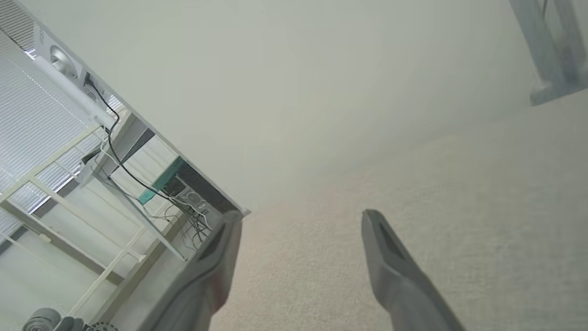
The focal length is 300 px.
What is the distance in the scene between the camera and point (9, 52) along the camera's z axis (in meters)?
1.845

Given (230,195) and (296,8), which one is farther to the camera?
(230,195)

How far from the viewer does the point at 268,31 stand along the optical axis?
648 mm

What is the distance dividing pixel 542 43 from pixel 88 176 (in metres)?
1.596

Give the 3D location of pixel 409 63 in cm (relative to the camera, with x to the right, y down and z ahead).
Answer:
(22.1, -19.4, 58.8)

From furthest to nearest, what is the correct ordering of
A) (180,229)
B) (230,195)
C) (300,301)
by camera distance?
(180,229) > (230,195) > (300,301)

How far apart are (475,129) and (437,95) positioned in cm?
28.3

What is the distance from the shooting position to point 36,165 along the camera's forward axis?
1798 mm

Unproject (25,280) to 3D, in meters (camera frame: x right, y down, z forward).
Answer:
(-1.565, 0.666, 1.659)

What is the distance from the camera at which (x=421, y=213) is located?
28.7 cm

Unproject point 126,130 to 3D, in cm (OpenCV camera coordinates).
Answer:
(-57.9, -12.0, 105.5)

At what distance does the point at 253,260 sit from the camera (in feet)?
1.499

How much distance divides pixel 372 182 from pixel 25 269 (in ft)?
7.151

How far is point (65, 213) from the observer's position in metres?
1.832

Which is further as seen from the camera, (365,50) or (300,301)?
(365,50)

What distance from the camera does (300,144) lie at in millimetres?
806

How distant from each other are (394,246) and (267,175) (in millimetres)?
846

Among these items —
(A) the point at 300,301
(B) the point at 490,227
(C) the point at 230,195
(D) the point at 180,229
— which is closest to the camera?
(B) the point at 490,227

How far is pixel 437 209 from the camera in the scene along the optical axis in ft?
0.911

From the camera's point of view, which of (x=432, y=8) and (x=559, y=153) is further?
(x=432, y=8)

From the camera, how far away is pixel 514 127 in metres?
0.304

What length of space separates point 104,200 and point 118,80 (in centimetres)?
140.1

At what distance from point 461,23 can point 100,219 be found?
217.6cm
